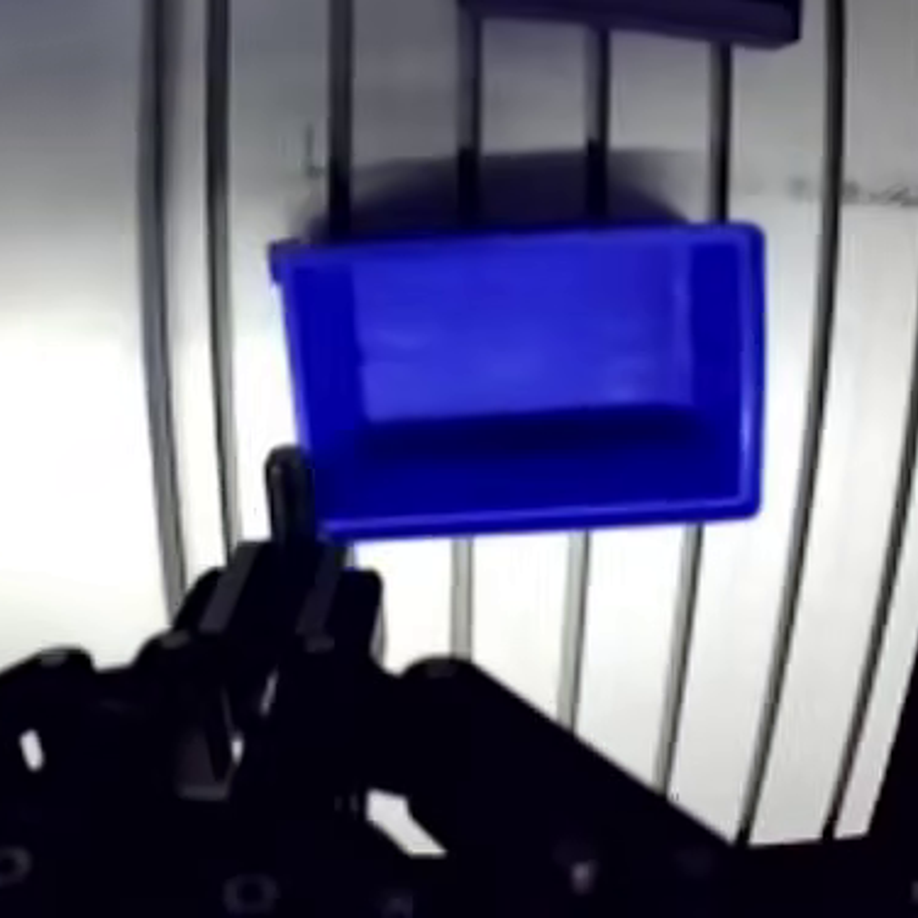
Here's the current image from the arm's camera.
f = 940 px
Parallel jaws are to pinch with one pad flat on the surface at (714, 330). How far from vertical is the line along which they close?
90 deg
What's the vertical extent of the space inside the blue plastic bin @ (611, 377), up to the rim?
2.6 inches
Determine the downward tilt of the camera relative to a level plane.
73 deg
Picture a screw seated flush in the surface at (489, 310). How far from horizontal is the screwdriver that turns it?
88 deg
